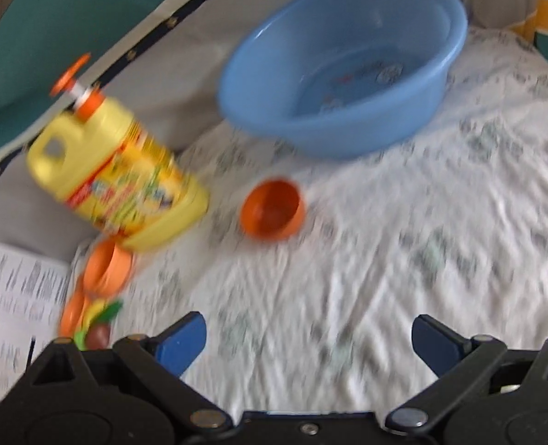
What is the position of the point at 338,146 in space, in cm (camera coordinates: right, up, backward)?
(6.0, 7.3, -31.5)

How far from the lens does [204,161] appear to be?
0.481 m

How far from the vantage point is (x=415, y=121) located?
29.3 cm

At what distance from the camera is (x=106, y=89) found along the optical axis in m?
0.491

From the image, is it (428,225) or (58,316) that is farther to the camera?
(58,316)

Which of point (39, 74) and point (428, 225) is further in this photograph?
point (39, 74)

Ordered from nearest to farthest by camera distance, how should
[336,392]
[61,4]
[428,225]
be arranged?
[336,392] < [428,225] < [61,4]

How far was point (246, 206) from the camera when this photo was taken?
13.59 inches

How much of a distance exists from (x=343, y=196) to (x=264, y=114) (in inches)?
5.51

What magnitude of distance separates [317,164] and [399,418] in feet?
1.076

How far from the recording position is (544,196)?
8.16 inches

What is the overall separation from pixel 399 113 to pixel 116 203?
13.34 inches

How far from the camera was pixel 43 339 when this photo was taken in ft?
1.838

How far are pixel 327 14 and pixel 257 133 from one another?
22.9 cm

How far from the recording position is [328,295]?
280 millimetres

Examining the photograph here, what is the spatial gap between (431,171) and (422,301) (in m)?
0.122

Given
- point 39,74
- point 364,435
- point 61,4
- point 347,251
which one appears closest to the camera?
point 364,435

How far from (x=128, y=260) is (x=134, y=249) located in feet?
0.096

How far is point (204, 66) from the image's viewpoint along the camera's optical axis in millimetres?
462

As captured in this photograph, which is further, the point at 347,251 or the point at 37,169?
the point at 37,169

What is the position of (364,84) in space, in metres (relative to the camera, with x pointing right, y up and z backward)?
(0.108, 0.173, -0.390)

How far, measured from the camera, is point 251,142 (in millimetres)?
451

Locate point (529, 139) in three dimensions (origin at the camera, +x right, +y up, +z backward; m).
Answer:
(0.226, 0.078, -0.238)
